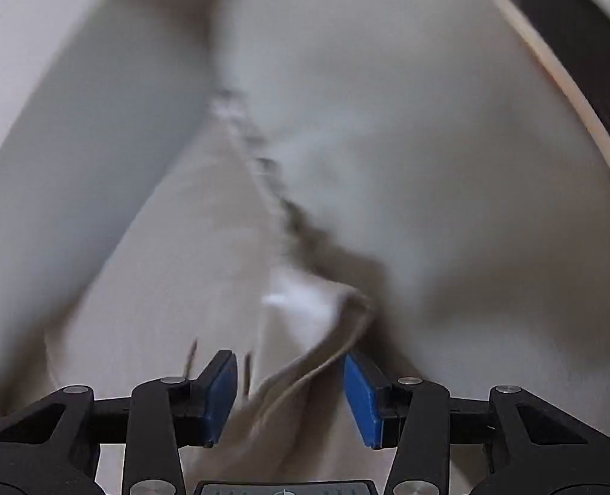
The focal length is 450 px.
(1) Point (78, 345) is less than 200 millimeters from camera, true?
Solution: no
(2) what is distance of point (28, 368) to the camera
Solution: 66.0 centimeters
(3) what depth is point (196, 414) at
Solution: 8.5 centimeters
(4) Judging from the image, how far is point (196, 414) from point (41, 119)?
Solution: 61.2 centimeters
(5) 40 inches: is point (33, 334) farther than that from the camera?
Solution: no
